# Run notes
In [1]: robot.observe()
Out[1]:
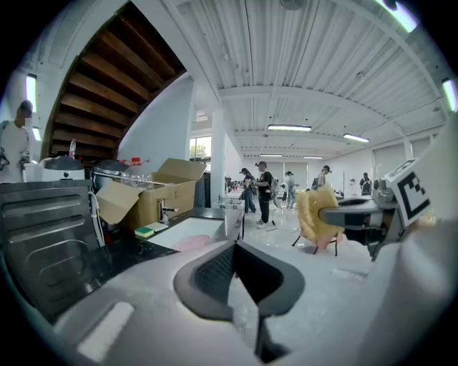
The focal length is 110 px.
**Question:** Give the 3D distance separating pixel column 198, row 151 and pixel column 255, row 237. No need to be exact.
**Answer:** 11 ft

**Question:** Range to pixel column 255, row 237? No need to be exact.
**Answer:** 7 ft

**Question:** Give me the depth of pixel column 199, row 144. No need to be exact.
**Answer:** 13 ft

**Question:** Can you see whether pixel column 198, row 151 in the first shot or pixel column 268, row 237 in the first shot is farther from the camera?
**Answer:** pixel column 198, row 151 in the first shot

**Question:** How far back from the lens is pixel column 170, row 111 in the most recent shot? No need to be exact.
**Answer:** 4 ft

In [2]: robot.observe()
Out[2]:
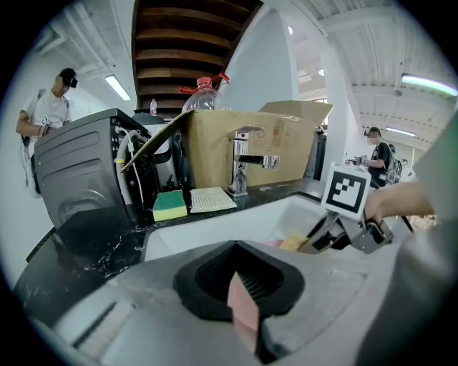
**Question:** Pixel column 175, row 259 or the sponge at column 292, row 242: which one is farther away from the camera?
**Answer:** the sponge at column 292, row 242

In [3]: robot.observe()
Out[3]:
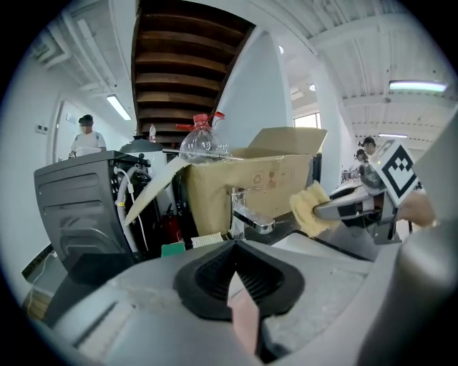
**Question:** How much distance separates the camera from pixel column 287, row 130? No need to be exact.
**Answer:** 2 ft

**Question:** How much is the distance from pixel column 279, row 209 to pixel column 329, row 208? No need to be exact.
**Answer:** 1 ft

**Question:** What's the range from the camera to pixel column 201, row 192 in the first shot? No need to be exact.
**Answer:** 6 ft

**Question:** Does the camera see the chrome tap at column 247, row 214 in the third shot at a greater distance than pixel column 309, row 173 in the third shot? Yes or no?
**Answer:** no

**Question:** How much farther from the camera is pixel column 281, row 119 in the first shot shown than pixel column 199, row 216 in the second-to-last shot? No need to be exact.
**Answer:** 8 ft

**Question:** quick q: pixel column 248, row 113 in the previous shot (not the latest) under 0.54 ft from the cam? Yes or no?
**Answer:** no

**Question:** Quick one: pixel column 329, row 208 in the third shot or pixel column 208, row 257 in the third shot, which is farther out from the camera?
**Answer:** pixel column 329, row 208 in the third shot

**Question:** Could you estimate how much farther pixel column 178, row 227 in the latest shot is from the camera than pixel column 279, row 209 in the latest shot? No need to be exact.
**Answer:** 1 ft

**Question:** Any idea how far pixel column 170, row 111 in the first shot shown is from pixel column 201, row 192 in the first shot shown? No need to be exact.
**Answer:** 4 ft

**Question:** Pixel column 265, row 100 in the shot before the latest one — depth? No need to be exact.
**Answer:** 3 ft

